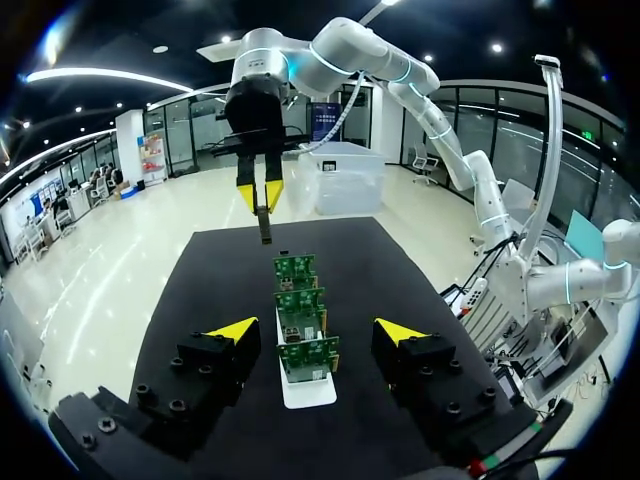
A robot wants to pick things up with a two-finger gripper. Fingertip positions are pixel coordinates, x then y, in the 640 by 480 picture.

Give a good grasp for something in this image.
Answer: [[274, 354], [341, 344]]

